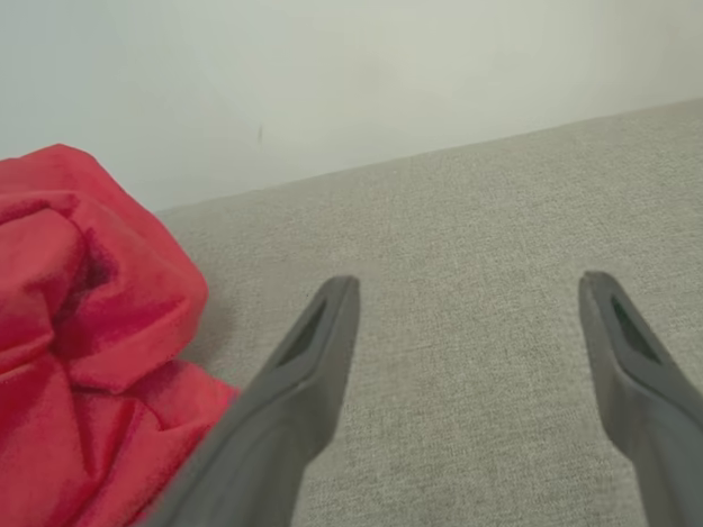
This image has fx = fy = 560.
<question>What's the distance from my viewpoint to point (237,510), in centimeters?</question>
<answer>6.9 cm.</answer>
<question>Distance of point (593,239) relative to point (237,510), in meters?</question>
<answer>0.248 m.</answer>
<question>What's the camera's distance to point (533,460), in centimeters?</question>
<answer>18.4 cm.</answer>
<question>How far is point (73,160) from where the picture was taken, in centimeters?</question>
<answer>32.6 cm.</answer>
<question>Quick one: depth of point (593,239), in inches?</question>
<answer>10.7 in.</answer>
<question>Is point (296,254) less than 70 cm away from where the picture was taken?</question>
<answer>Yes.</answer>
